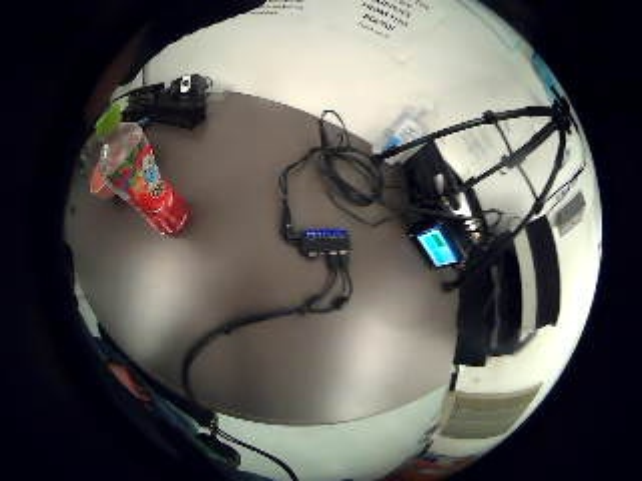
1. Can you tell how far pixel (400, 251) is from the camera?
roughly 328 millimetres
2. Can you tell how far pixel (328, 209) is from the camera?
roughly 297 millimetres
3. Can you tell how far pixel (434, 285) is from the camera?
roughly 334 millimetres
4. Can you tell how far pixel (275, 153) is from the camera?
roughly 300 millimetres
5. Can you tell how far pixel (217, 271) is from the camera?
roughly 188 millimetres
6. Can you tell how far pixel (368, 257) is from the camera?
roughly 292 millimetres
